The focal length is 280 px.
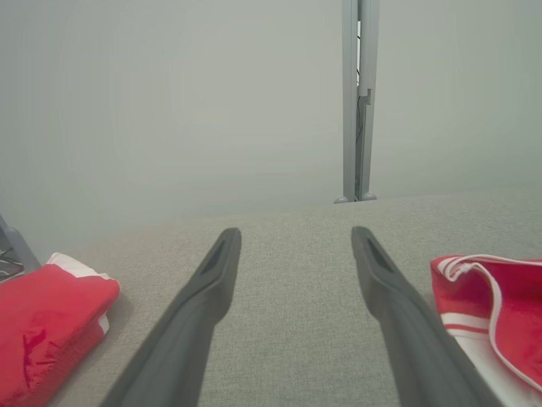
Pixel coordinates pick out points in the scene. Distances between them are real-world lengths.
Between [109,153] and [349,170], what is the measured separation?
0.61m

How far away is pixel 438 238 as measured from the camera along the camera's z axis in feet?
1.01

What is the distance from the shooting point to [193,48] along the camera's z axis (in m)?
0.61

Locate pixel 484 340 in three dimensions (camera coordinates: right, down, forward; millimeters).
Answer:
(145, 93, 167)

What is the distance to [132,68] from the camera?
2.087ft

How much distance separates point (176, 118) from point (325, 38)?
375 mm

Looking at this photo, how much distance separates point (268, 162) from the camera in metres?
0.71

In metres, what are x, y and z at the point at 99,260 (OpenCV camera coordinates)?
(-0.233, 0.079, 0.395)

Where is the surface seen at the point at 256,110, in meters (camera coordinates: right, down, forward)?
(-0.032, -0.214, 0.655)

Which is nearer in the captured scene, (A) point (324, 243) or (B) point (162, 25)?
(A) point (324, 243)

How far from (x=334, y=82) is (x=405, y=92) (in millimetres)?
169

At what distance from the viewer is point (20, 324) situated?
0.24 meters

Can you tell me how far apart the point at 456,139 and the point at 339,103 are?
31.2cm

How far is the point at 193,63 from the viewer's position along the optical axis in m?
0.62

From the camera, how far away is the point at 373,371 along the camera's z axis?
18.5 cm

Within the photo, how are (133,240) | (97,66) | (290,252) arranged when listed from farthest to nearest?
(97,66) > (133,240) > (290,252)

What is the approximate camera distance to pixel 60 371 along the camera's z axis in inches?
8.45

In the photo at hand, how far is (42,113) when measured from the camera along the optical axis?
2.286ft

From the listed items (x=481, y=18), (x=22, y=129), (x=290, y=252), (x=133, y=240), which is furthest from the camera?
(x=22, y=129)

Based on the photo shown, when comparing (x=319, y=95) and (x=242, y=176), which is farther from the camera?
(x=242, y=176)

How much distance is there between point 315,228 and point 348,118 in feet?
1.26

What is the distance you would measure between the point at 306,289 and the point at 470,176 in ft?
2.19

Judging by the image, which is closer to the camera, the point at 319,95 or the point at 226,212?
the point at 319,95
